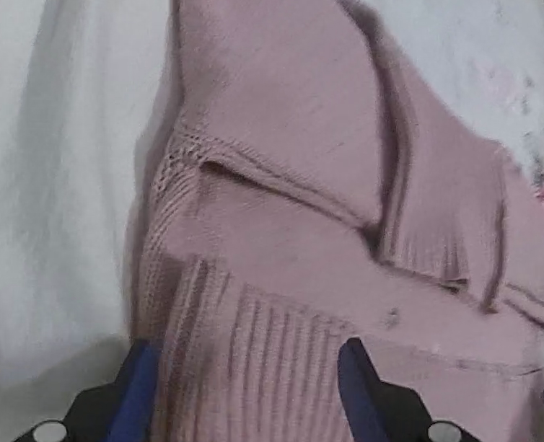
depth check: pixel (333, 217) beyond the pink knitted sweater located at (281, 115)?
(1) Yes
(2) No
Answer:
(1)
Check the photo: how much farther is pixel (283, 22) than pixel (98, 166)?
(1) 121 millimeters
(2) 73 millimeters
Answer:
(2)
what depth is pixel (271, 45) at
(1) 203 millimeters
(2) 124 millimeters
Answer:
(1)
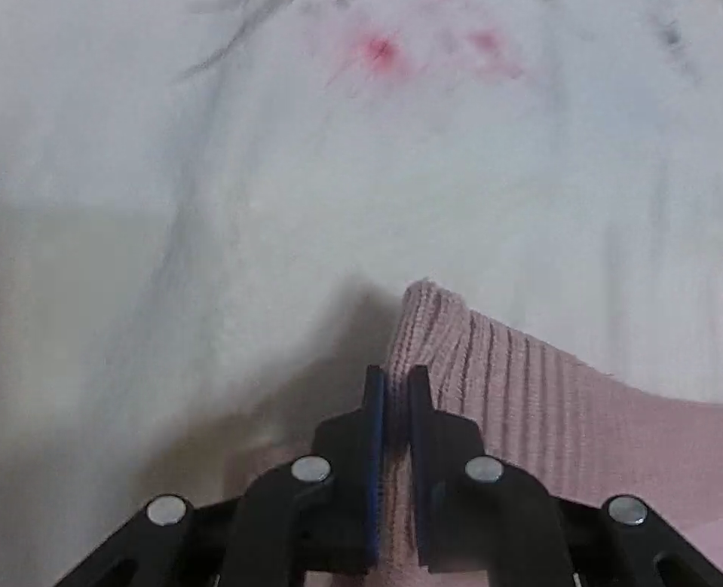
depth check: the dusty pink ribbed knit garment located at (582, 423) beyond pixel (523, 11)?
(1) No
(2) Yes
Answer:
(1)
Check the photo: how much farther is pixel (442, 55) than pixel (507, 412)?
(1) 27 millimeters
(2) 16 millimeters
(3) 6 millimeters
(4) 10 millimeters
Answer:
(1)
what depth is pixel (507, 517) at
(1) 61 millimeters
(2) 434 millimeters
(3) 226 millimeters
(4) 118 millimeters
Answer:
(1)
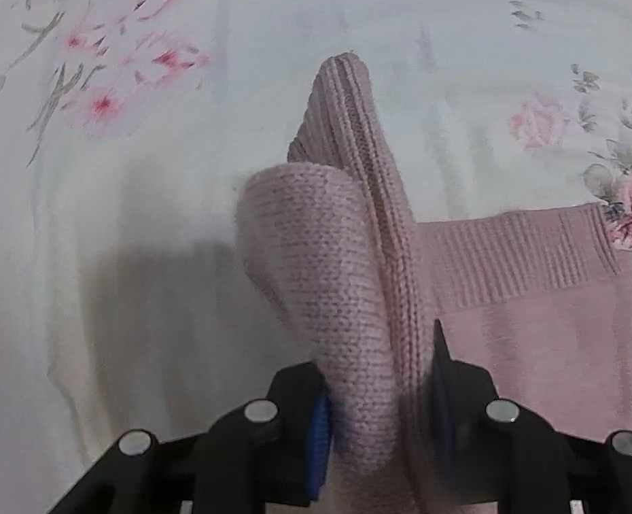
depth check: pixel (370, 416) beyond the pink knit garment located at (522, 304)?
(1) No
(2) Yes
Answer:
(1)
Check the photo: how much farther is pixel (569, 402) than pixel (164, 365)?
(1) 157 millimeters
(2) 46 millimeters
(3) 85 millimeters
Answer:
(2)
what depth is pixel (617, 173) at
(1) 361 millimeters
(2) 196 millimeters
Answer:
(1)
